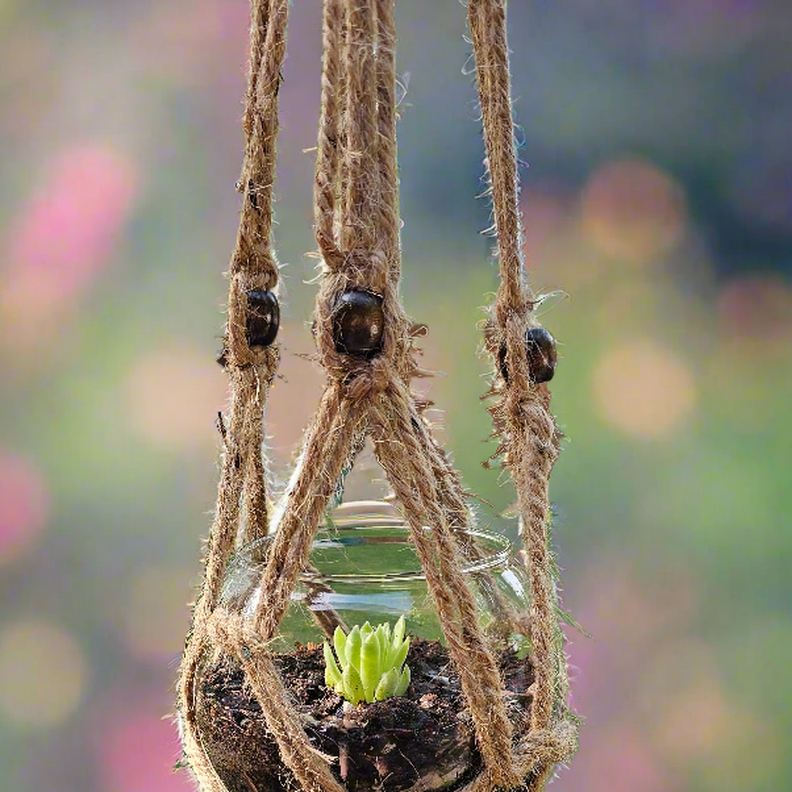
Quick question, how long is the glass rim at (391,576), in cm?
5.7 centimeters.
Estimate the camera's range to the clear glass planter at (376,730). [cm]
45.5 centimeters.
